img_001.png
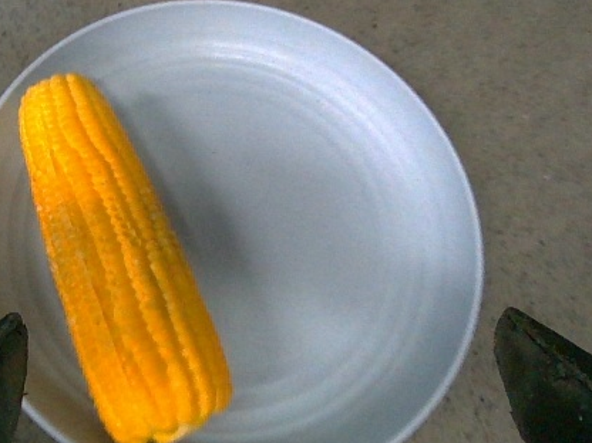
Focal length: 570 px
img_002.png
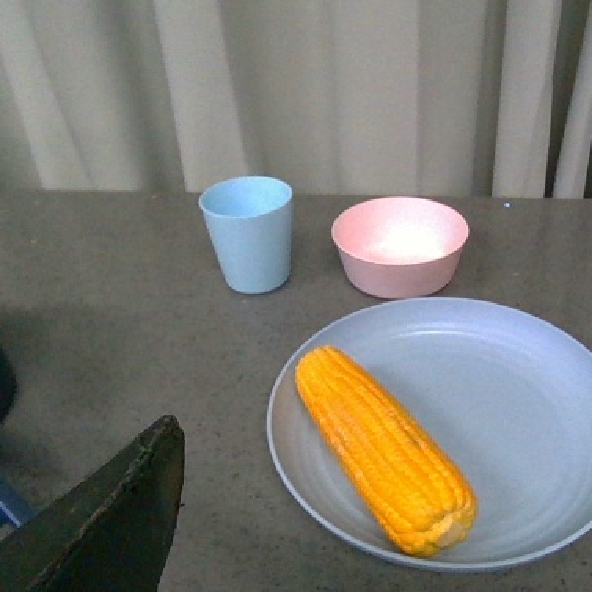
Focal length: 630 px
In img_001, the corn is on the left.
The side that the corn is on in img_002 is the right.
